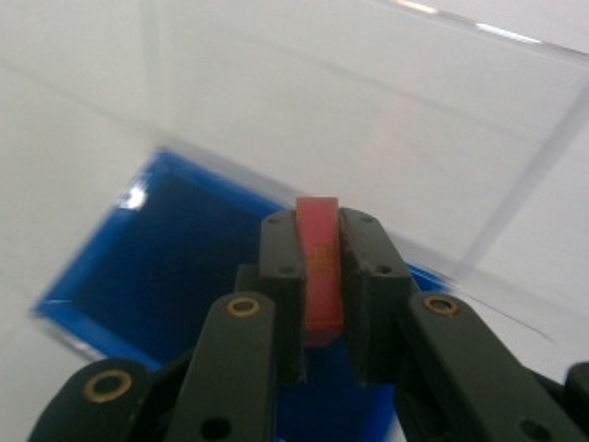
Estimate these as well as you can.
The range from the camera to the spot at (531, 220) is 17.8 cm.
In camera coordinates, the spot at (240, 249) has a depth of 15.8 cm.
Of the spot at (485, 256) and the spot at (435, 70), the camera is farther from the spot at (435, 70).
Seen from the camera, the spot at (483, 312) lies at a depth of 16.1 cm.
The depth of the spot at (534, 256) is 17.1 cm.
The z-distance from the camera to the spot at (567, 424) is 4.8 cm.
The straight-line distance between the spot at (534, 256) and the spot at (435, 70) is 10.9 cm.
